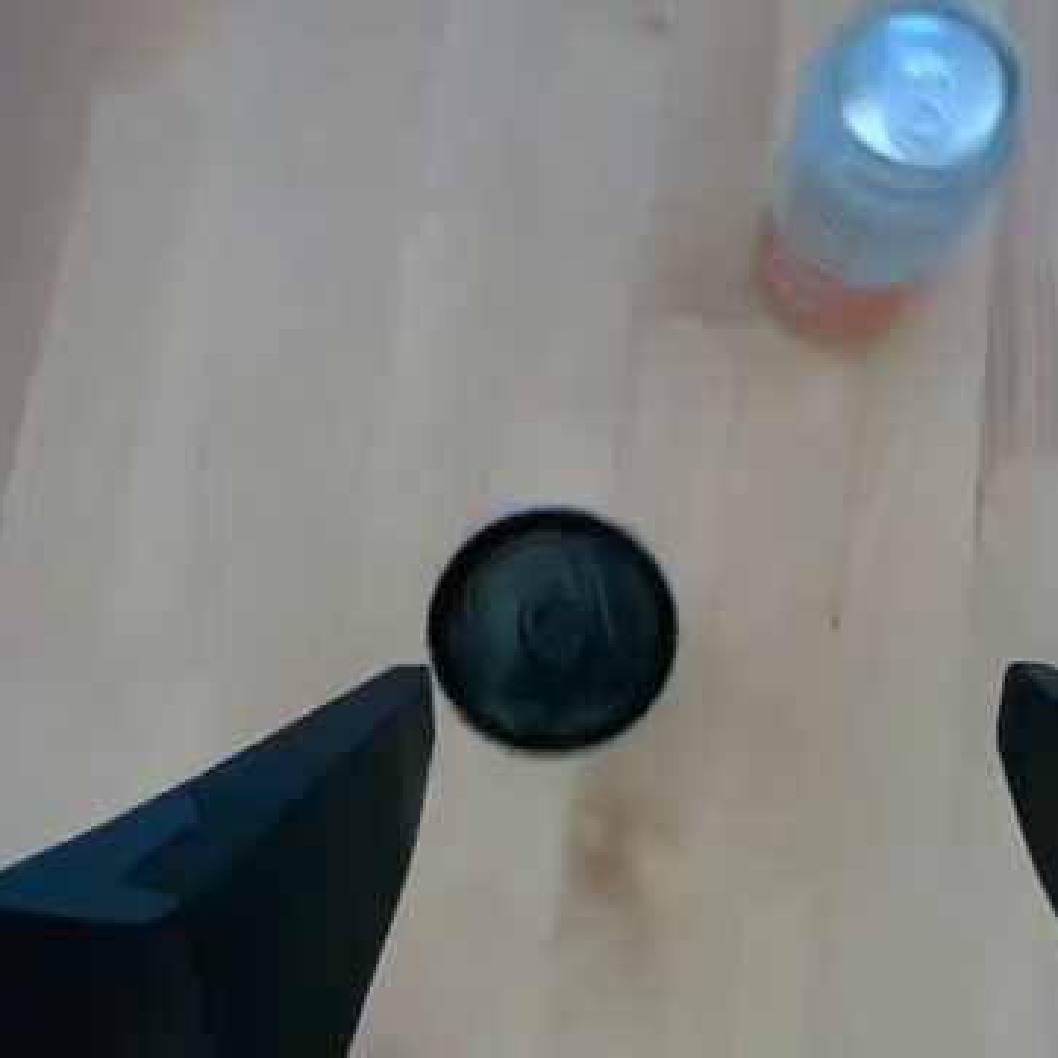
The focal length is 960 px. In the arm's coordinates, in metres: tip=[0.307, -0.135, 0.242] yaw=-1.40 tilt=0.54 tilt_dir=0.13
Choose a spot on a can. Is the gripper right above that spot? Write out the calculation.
Can: at (897, 151)
Going straight down, the gripper lands at: (654, 712)
Error right in the image ≈ 0.069 m
Error up in the image ≈ 0.151 m
Image right, in the arm's axes = (cos(yaw), sin(yaw)) = (cos(-1.40), sin(-1.40)) = (0.170, -0.985)
Image up, in the arm's axes = (-sin(yaw), cos(yaw)) = (0.985, 0.170)
Move = error right * image right + error up * image up = 0.069 * (0.170, -0.985) + 0.151 * (0.985, 0.170) = (0.160, -0.042) m
Goal = tip + move = (0.307, -0.135) + (0.160, -0.042) = (0.467, -0.177) m
Distance to move = sqrt(0.160^2 + (-0.042)^2) = 0.165 m
Lined up (within 0.02 m)? 0.165 >= 0.02, so no
